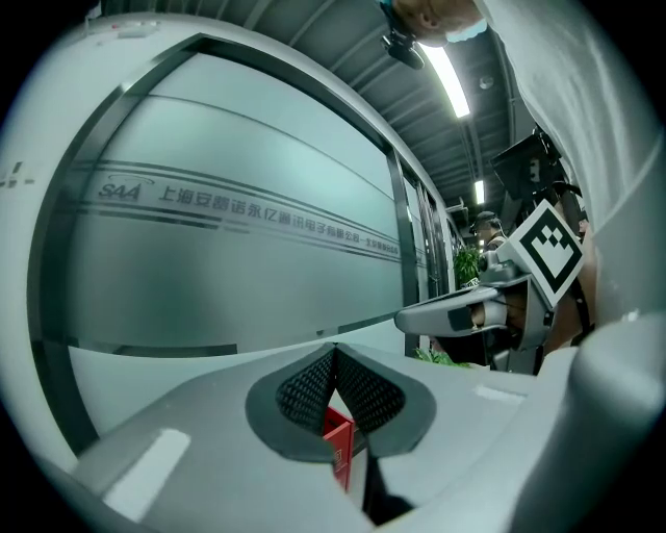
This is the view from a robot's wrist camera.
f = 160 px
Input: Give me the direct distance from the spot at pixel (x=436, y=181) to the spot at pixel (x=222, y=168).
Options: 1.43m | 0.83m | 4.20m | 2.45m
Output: 4.20m
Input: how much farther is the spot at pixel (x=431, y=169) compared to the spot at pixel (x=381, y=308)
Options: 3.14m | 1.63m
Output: 1.63m
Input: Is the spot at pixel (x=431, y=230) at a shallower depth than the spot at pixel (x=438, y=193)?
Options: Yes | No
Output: Yes
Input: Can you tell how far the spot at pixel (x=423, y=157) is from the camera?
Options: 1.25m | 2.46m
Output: 2.46m
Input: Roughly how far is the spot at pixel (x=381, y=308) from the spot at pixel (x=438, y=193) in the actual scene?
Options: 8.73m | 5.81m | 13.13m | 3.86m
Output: 3.86m
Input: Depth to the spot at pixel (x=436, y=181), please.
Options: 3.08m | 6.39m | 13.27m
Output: 3.08m
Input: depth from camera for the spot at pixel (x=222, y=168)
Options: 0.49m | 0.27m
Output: 0.49m
